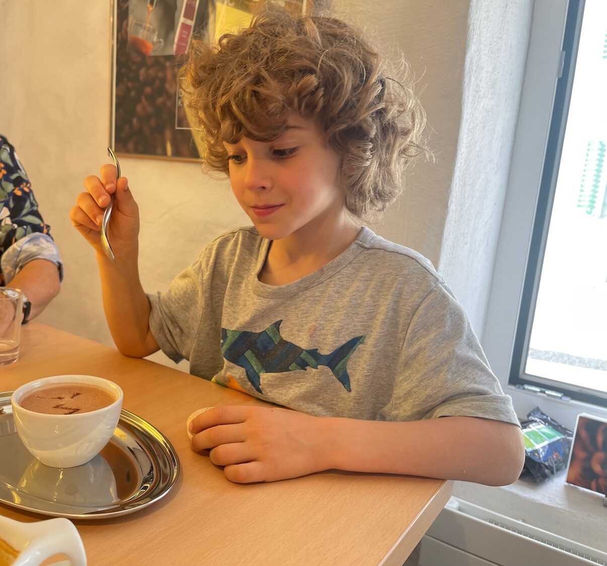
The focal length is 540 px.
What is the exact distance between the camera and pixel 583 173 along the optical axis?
1.30 metres

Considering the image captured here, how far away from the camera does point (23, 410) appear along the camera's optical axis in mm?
494

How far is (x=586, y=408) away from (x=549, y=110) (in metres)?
0.72

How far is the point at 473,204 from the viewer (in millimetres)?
1257

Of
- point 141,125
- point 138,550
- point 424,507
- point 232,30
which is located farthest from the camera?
point 141,125

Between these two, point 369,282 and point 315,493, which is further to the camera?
point 369,282

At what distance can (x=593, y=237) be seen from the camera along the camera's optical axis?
1.30 metres

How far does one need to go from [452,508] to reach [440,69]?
1005 mm

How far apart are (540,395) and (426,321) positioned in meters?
0.77

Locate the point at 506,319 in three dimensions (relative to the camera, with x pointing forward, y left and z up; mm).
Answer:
(1403, -525, -95)

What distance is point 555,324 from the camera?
53.9 inches

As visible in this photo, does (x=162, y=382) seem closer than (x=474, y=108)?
Yes

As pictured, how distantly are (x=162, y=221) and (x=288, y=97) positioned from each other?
3.85ft

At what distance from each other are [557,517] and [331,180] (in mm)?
959

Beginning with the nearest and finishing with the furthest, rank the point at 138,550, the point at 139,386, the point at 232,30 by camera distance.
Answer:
the point at 138,550, the point at 139,386, the point at 232,30

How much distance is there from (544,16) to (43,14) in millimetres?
1887

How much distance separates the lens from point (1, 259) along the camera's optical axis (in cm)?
122

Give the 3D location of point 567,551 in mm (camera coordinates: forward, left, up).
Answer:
(1165, -568, -579)

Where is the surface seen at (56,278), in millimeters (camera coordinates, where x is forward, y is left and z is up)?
(1183, 541, 10)

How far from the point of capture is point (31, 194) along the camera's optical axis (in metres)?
1.36

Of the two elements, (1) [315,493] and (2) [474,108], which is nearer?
(1) [315,493]

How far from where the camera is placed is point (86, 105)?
2053mm

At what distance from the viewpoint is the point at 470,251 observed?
4.23ft
